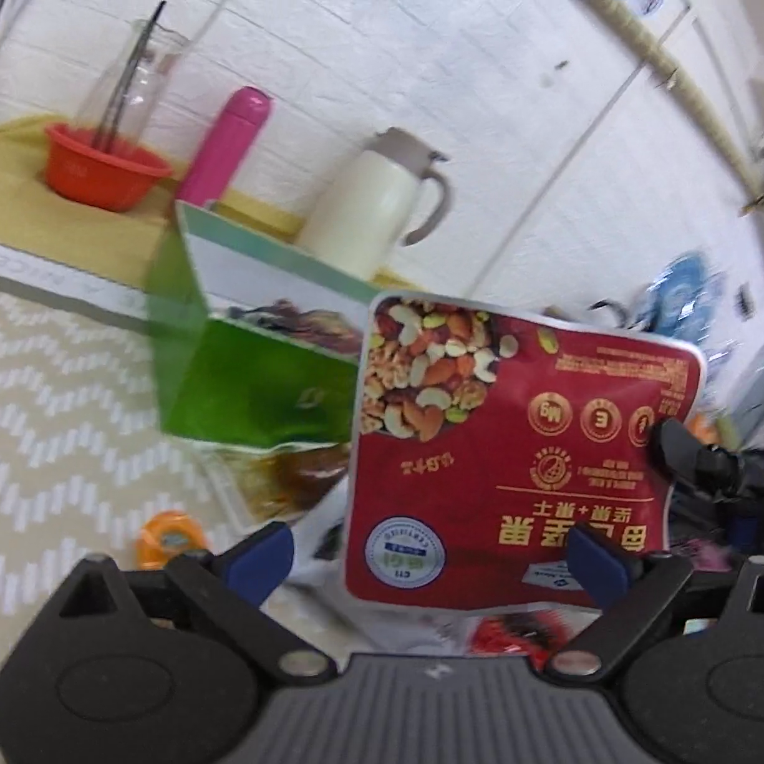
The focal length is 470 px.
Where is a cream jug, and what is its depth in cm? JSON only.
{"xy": [378, 200], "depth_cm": 58.1}
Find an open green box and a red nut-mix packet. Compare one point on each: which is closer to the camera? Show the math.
Open green box: pixel (260, 381), depth: about 21.9 cm
Red nut-mix packet: pixel (509, 449), depth: about 15.0 cm
Depths: 15.0 < 21.9
Closer: red nut-mix packet
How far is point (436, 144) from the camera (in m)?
0.674
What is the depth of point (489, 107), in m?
0.667
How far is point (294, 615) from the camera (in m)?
0.170
